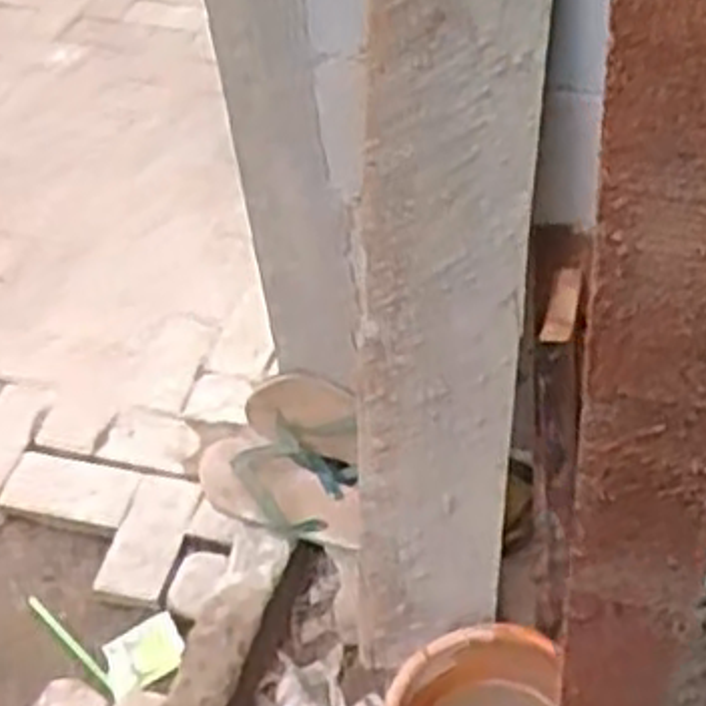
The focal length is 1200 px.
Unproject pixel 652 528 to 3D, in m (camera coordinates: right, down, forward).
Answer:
(0.077, 0.045, 0.309)

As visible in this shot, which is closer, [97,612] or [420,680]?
[420,680]

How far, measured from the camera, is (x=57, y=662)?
1.84 m

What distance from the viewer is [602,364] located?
0.27m

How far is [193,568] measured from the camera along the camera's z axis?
187.4cm

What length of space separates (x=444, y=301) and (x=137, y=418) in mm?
926

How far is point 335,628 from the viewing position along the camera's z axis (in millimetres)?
1641

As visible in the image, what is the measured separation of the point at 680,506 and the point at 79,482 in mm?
1755

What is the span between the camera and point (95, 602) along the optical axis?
1.87 meters

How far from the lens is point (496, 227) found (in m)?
1.20

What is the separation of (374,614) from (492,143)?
67.3cm

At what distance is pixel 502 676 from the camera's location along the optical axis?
55.77 inches

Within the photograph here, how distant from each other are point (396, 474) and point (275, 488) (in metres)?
0.28

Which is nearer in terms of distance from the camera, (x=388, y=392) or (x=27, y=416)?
(x=388, y=392)

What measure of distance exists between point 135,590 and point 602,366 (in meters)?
1.68

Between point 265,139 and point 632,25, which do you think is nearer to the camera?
point 632,25

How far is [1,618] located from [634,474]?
173.8 cm

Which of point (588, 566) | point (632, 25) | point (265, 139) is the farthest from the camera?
point (265, 139)

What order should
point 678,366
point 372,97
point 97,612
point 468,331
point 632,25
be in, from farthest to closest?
point 97,612 > point 468,331 > point 372,97 > point 678,366 > point 632,25

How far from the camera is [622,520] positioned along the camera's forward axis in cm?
31.1

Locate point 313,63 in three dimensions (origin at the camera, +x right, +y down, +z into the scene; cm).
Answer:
(-4.2, -31.1, 127.4)

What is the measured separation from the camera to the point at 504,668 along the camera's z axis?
1412 millimetres

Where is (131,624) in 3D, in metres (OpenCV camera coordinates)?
(-0.325, 0.398, 1.860)
